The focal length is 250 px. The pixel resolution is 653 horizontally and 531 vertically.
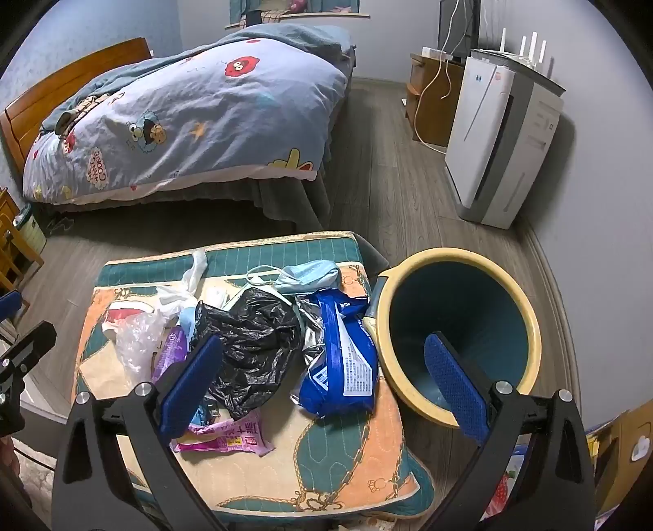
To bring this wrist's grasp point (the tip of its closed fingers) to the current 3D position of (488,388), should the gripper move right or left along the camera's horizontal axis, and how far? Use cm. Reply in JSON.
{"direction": "right", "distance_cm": 5.3}

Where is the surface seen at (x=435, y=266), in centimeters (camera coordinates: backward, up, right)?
(-35.4, 0.1, 17.0)

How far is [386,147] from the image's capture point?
1.12 m

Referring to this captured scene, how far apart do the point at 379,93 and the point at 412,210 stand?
183.8 centimetres

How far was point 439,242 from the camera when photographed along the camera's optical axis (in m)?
0.72

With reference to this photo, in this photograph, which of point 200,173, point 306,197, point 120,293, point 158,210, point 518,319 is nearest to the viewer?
point 518,319

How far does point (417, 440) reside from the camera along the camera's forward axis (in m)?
0.40

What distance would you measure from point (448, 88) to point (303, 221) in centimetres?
103.7

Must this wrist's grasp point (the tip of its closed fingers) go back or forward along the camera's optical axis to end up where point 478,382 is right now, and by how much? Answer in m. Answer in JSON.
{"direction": "back", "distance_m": 0.063}

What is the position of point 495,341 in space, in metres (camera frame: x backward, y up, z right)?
(-0.347, -0.128, 0.299)

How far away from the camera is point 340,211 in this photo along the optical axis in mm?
807

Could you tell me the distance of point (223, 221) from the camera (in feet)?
2.57

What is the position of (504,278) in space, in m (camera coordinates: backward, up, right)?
(-0.318, -0.017, 0.283)

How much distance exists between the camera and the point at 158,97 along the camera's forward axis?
1.368 ft

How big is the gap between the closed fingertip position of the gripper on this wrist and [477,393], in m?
0.08

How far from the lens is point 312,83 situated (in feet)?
1.18

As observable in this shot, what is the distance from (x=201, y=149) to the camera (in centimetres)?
44.7

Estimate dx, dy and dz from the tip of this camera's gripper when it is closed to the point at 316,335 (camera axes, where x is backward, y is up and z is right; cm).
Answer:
(-15.6, -4.3, -0.8)

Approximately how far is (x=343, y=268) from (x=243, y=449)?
10.87 inches

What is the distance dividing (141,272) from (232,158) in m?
0.27

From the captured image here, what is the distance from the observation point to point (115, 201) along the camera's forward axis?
0.68 meters

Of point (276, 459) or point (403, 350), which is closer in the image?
point (276, 459)

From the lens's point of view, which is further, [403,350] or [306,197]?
[306,197]

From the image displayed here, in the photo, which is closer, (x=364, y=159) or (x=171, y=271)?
(x=171, y=271)

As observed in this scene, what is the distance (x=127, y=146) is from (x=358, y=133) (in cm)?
112.0

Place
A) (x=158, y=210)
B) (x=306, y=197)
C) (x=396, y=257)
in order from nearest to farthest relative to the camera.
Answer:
(x=306, y=197) → (x=396, y=257) → (x=158, y=210)

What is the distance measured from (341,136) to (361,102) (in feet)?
2.61
